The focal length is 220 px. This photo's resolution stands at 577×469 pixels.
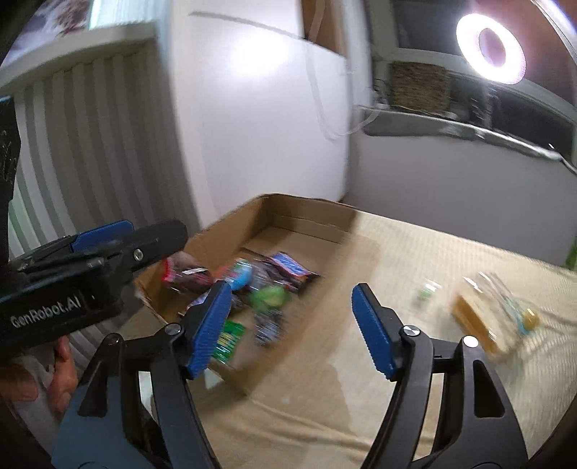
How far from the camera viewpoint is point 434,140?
0.570m

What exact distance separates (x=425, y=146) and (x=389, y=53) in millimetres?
912

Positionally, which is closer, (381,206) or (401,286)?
(401,286)

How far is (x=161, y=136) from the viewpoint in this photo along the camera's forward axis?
27.1 centimetres

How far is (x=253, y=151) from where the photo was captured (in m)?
0.373

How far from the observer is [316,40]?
1.906 ft

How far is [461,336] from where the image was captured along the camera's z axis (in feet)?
0.534

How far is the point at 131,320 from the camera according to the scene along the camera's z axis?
220mm

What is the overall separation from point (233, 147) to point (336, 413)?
363 millimetres

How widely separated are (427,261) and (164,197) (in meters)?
0.440

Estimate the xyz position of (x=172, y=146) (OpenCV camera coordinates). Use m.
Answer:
(-0.159, -0.112, 0.260)

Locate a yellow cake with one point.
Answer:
(479, 314)

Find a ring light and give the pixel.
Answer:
[490,48]

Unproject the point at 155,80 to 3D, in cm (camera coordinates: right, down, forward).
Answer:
(-18.9, -20.9, 21.9)

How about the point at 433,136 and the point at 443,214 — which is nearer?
the point at 433,136

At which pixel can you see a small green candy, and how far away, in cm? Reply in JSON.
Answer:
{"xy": [427, 288], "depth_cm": 23.0}

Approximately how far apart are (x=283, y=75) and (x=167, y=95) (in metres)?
0.259

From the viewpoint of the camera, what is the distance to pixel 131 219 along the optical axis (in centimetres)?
32.6

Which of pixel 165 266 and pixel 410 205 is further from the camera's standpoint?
pixel 410 205

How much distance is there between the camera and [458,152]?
1.754 feet
